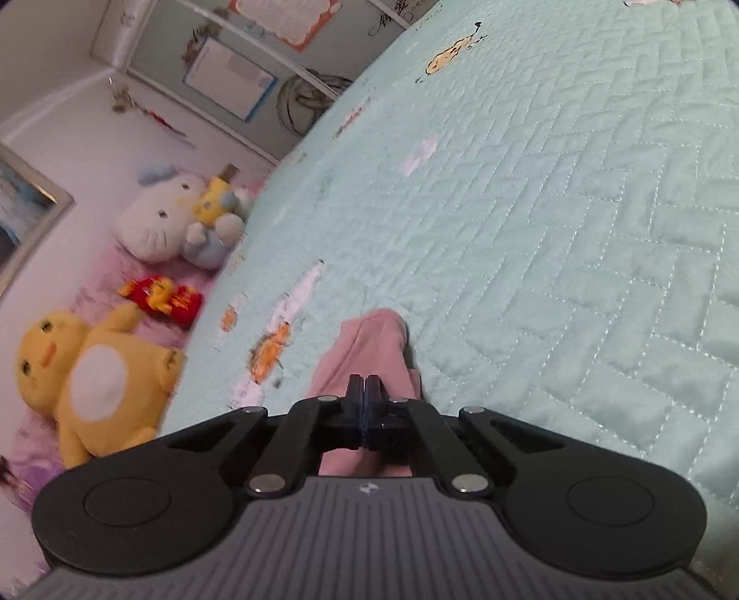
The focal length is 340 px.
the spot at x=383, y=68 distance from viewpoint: 76.5 cm
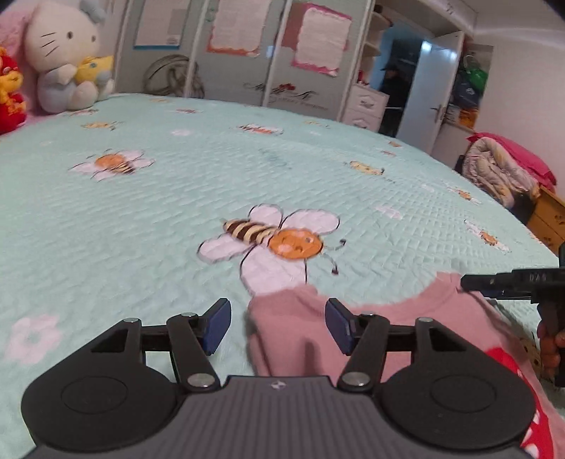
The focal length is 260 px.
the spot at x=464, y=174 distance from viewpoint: 150.3 cm
